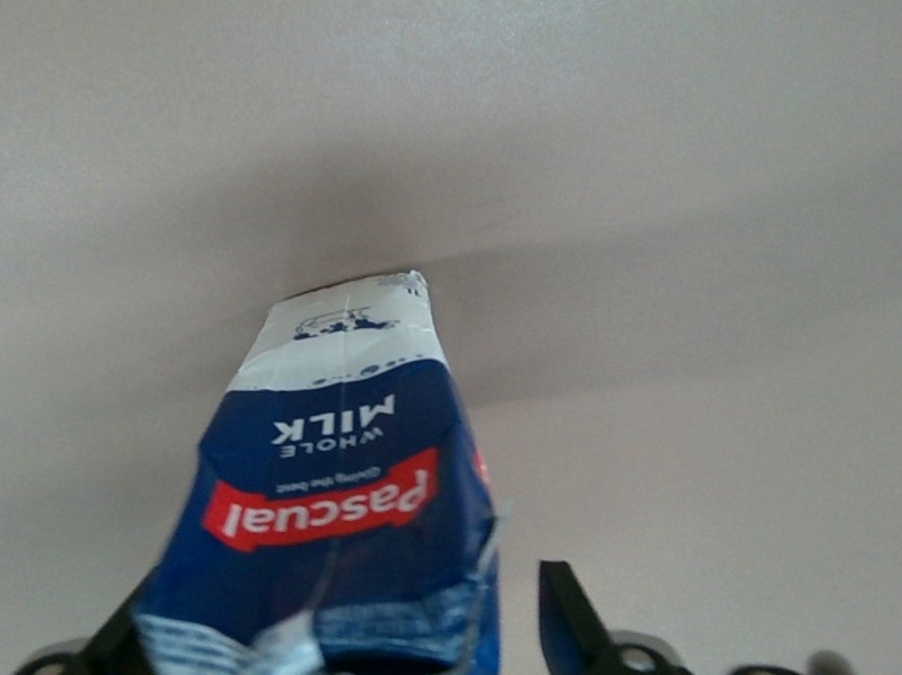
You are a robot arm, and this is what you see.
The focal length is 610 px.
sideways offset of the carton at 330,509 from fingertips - 0.4 cm left
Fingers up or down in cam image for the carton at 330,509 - Up
